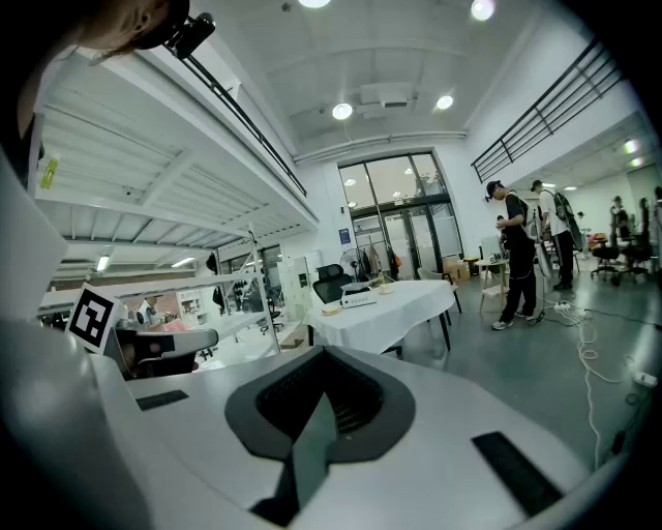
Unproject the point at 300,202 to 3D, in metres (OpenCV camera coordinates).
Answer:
(-0.596, -1.471, 3.278)

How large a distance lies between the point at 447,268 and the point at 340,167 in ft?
15.272

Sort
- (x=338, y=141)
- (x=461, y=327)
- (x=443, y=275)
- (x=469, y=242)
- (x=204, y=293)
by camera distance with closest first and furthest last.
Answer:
(x=461, y=327) → (x=443, y=275) → (x=469, y=242) → (x=338, y=141) → (x=204, y=293)

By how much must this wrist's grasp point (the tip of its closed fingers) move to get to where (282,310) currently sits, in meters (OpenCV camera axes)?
(-1.411, 1.256, 4.694)

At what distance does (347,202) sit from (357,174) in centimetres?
120.8

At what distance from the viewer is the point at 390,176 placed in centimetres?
454.4

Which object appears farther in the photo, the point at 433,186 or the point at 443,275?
the point at 433,186

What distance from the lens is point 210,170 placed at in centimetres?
152.6

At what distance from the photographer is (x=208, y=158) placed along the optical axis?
1.189 meters

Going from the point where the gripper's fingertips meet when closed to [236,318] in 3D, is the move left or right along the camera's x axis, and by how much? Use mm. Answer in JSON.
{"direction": "left", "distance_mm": 942}

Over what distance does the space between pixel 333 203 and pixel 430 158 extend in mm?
3971

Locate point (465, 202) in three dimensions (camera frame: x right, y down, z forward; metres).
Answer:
(4.438, -2.135, 3.827)

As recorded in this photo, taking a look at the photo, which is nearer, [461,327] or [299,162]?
[461,327]

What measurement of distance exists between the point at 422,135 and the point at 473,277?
467.7cm

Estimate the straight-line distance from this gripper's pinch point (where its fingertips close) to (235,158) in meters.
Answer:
1.929

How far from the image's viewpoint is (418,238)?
14.471 feet

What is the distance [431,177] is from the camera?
4.308 m

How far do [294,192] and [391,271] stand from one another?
3424mm

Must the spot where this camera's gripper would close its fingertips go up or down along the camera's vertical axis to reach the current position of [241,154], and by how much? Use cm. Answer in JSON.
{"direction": "up", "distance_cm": 132.1}

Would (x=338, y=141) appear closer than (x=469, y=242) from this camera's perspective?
No

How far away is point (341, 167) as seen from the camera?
4.799m

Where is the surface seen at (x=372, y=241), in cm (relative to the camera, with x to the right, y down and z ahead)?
(138.3, -82.9, 462.4)

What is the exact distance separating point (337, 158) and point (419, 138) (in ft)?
9.470

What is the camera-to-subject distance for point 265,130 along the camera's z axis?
2.595 metres

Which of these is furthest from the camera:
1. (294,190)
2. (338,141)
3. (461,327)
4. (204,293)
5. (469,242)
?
(204,293)

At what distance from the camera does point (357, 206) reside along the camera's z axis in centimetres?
471.6

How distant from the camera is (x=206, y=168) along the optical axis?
145.4 cm
